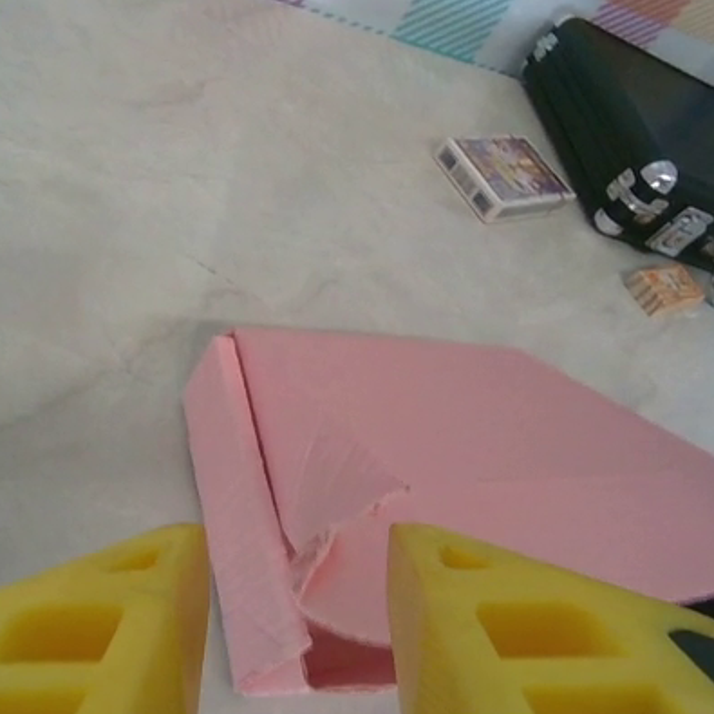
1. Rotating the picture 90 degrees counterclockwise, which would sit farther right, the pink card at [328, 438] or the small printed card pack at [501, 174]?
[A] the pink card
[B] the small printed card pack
[A] the pink card
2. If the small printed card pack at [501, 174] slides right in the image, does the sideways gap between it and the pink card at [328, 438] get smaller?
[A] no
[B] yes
[A] no
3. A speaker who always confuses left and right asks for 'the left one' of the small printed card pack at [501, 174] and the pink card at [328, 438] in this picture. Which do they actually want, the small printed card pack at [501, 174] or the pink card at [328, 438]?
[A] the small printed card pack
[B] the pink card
[A] the small printed card pack
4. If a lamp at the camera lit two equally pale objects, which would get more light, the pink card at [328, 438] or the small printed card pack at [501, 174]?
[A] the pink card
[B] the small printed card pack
[A] the pink card
